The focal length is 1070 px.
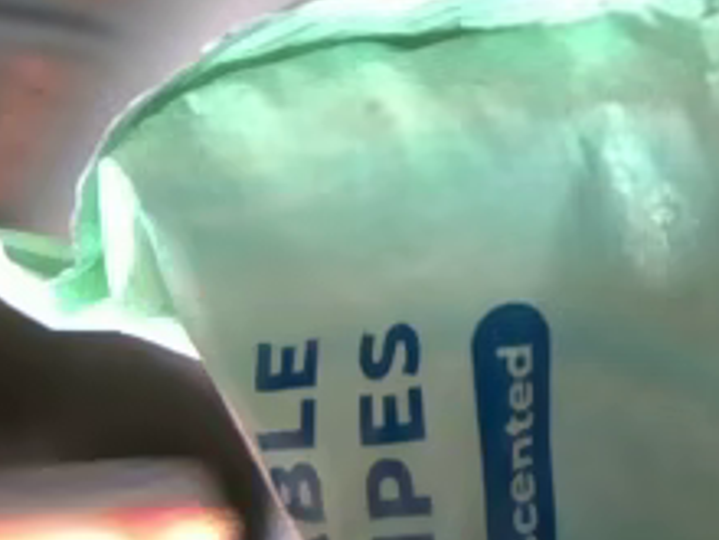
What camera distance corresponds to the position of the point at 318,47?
7.3 cm

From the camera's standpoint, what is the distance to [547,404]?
66mm

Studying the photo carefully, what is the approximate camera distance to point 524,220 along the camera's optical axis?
0.219 ft

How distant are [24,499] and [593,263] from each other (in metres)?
0.122

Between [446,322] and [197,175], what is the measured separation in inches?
0.78

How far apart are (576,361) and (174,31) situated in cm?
13.1

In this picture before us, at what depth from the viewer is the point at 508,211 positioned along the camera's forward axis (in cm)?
6.7

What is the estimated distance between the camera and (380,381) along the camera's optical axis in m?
0.067

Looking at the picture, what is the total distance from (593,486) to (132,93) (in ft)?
0.455

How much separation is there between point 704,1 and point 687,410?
0.028 metres

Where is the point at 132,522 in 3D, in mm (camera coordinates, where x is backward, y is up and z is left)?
(-165, -35, 31)

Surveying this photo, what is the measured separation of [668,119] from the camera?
0.066 metres

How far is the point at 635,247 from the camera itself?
65 mm

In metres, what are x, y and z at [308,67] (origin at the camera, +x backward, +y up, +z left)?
(-0.072, 0.014, 0.003)

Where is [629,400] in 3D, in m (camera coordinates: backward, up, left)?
(-0.065, -0.008, -0.017)

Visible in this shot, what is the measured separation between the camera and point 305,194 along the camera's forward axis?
0.071m

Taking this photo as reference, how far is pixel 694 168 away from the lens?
65 mm
